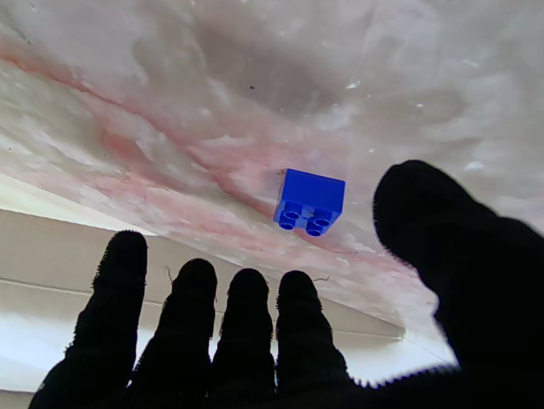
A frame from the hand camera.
Input: The surface at (355, 135) and the surface at (459, 235): which one is nearer to the camera?
[1] the surface at (355, 135) [2] the surface at (459, 235)
Output: [2] the surface at (459, 235)
Input: the camera and the surface at (211, 157) less than 5 inches apart?
[1] Yes [2] No
Output: [2] No
Input: Is the surface at (107, 46) or the surface at (44, 195) the nearer one?
[1] the surface at (107, 46) [2] the surface at (44, 195)
Output: [1] the surface at (107, 46)
Input: How far does the surface at (230, 89) sit from the surface at (95, 144)?
[1] 4.5 inches [2] 2.5 inches
Output: [1] 4.5 inches
Input: How much distance separates the camera from the surface at (95, 144)?
[1] 4.6 inches [2] 7.8 inches
Output: [2] 7.8 inches
Input: What's the distance to the surface at (230, 89) from the camera position?
[1] 3.6 inches [2] 8.0 inches [3] 12.0 inches [4] 5.3 inches
Output: [4] 5.3 inches
Input: Find the distance between the surface at (355, 135) and the surface at (211, 157).
[1] 3.2 inches [2] 1.7 inches
Output: [1] 3.2 inches
Input: Distance between the surface at (44, 195) and the surface at (107, 46) please
[1] 8.2 inches [2] 3.9 inches
Output: [1] 8.2 inches
